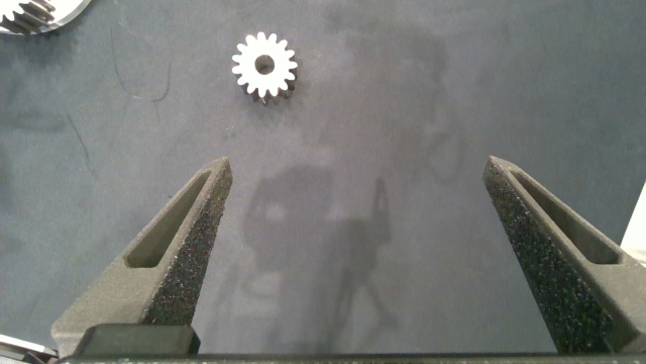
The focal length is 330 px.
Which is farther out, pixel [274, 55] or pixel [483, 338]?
pixel [483, 338]

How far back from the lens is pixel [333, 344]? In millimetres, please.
299 millimeters

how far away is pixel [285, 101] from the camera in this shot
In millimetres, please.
286 millimeters

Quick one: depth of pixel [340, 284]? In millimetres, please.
297 millimeters

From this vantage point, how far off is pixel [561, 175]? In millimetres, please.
307 millimeters

